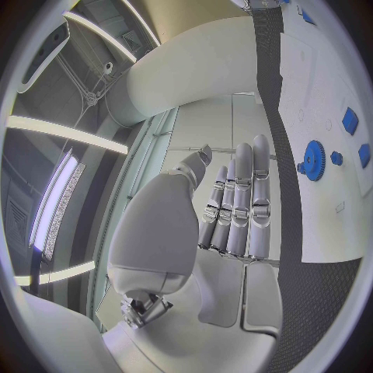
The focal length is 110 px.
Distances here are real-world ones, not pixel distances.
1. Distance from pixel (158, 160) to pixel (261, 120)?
about 170 cm
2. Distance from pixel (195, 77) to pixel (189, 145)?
about 69 cm
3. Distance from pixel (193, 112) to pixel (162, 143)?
about 74 cm
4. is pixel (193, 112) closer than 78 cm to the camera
no
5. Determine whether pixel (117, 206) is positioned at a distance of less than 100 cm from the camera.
no
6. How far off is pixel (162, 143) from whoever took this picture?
about 192 cm
